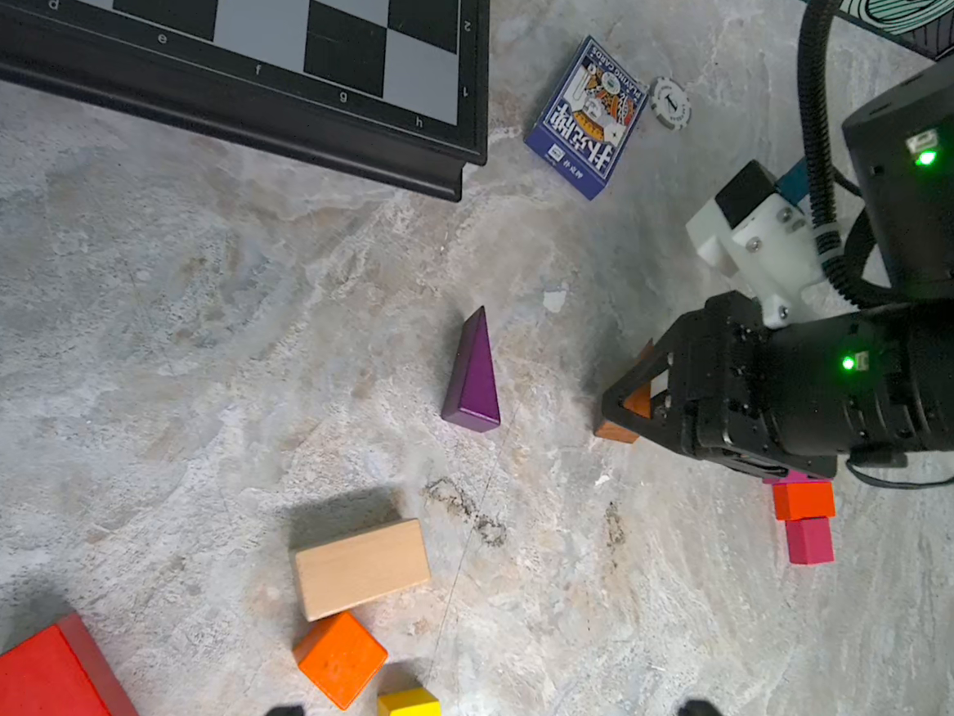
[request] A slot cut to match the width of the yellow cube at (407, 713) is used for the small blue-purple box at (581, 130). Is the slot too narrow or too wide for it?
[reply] Too narrow
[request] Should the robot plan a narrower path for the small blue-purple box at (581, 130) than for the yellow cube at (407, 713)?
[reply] No
